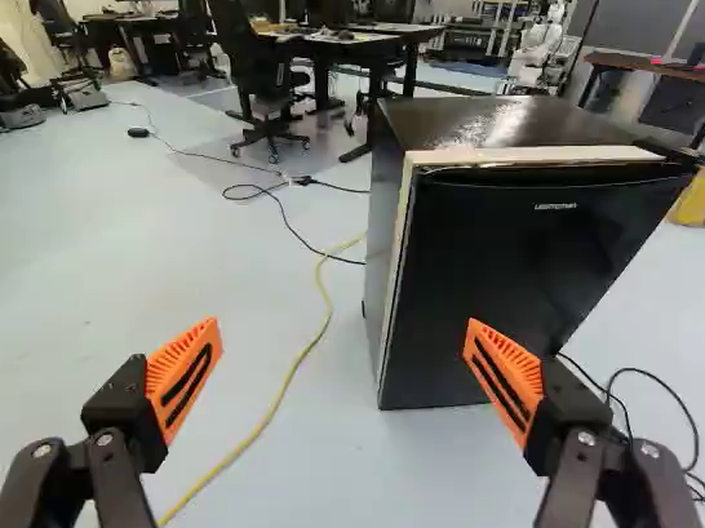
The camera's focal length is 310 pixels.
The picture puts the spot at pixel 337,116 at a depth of 3.48 metres.
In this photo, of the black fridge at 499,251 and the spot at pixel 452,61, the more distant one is the spot at pixel 452,61.
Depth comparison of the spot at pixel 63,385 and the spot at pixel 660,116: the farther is the spot at pixel 660,116.
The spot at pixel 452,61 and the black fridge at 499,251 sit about 6.32 metres from each other.
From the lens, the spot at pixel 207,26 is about 3.78 metres away.
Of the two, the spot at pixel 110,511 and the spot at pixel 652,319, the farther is the spot at pixel 652,319.
